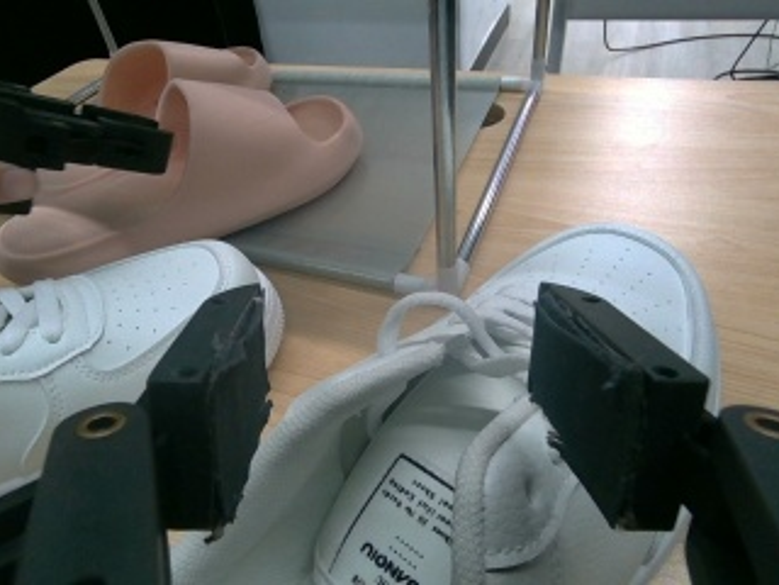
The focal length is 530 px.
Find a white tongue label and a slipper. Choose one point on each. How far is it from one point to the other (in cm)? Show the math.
White tongue label: at (395, 544), depth ≈ 14.3 cm
Slipper: at (149, 62), depth ≈ 43.7 cm
Gap in the image plane ≈ 31.6 cm
Depth gap = 43.7 − 14.3 = 29.4 cm
Straight-line distance = √(gap in the image plane² + depth gap²) = √(31.6² + 29.4²) = 43.2 cm
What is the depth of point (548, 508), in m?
0.108
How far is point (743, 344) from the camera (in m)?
0.243
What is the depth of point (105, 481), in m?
0.060
